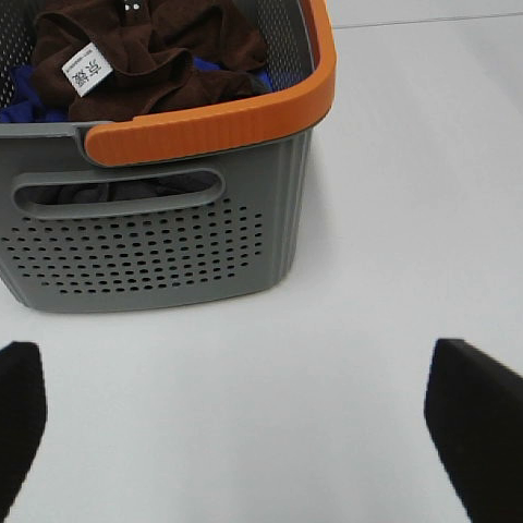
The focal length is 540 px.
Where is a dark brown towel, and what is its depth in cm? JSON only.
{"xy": [151, 56], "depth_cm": 43.3}
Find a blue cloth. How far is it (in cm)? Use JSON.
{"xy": [26, 95], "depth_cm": 48.2}
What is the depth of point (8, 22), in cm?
51.3
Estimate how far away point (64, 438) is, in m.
0.365
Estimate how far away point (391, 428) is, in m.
0.363
